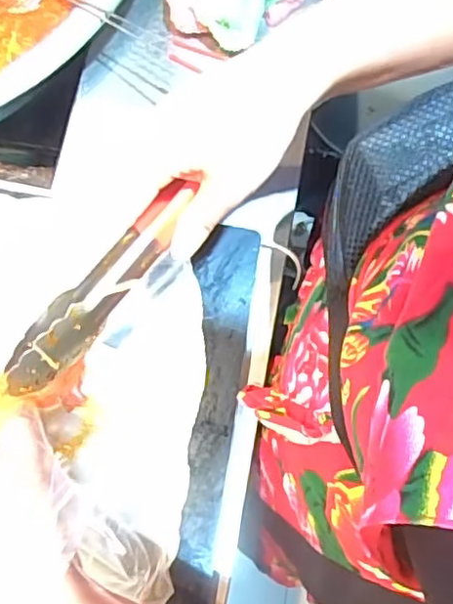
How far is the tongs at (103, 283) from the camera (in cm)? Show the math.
Opposite edges: (198, 181), (10, 393)
Real size ≈ 17.4 cm
Size in the image = sqrt((198 - 10)^2 + (393 - 181)^2) = 283 px
Focal length ≈ 630 px
Depth = focal length * real size / size in the image = 630 * 17.4 / 283 = 38.7 cm
